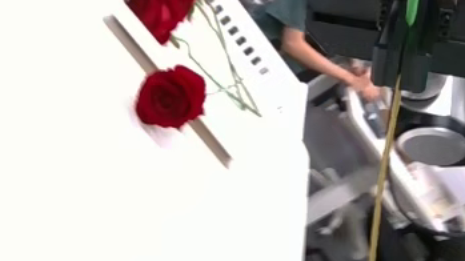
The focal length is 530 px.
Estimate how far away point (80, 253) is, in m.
0.490
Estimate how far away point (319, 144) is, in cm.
404.6
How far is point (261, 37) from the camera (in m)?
1.037
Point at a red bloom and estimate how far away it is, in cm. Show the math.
Position in the image: (180, 95)
Edge pixels: (140, 91), (203, 101)
Span in pixels = sqrt((203 - 140)^2 + (101 - 91)^2) = 64 px
True span ≈ 8.4 cm
Distance from the camera = focal length * true span / span in pixels = 530 * 8.4 / 64 = 69.6 cm
